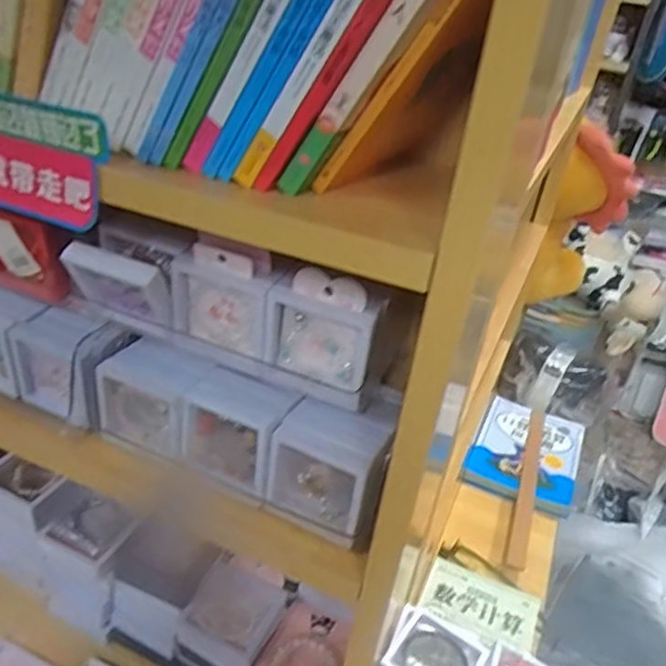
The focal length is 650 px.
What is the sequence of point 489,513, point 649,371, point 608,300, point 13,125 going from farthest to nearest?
point 649,371
point 608,300
point 489,513
point 13,125

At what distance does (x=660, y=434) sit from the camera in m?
2.595

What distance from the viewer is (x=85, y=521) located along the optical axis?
0.774m

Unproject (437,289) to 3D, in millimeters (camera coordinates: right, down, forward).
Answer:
(64, -26, 399)

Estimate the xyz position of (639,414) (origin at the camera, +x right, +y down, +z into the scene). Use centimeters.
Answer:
(124.8, 33.3, 266.7)

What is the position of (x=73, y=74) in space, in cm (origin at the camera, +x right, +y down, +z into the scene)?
(-19.0, -18.9, 47.4)

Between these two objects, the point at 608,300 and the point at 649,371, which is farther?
the point at 649,371

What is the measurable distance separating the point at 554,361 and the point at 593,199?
0.397 metres

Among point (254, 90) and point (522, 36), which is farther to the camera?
point (254, 90)

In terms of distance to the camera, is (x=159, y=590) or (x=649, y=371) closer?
(x=159, y=590)

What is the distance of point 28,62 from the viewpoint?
19.91 inches

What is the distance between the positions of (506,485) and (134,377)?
94.3 centimetres

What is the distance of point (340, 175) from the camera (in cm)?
46.4

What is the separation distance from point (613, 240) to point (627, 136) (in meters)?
0.463

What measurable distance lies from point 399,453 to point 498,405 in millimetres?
1154

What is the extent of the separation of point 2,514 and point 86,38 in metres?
0.587

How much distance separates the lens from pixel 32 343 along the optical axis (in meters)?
0.657

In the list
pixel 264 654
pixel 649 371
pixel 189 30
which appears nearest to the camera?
pixel 189 30

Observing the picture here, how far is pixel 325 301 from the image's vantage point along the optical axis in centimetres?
51.8

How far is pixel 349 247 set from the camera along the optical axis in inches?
17.59

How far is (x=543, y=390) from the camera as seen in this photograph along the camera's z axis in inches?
61.70

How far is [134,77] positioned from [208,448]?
1.091ft

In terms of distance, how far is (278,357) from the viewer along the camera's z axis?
56.6 cm
